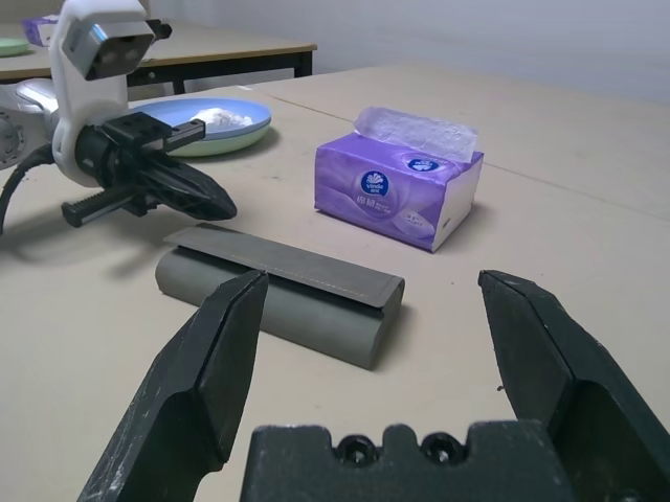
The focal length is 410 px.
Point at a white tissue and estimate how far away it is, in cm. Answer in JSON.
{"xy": [447, 140], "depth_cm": 33.6}
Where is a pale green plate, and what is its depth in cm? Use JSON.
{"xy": [203, 149], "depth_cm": 47.7}
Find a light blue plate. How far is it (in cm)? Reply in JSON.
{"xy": [175, 112], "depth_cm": 60.5}
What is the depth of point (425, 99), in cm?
82.0
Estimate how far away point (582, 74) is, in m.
1.008
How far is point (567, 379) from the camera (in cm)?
7.9
